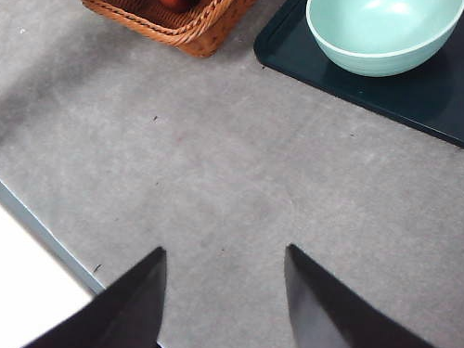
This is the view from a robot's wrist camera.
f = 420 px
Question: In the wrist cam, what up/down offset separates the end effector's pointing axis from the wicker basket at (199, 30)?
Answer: Up 1.7 in

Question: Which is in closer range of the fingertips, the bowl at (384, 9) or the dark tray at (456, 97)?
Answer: The dark tray

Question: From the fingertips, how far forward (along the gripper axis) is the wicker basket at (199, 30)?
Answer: Around 11.9 in

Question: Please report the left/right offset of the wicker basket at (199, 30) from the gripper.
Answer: Left 0.9 in

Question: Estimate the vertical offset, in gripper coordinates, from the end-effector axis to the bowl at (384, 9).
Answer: Up 2.4 in

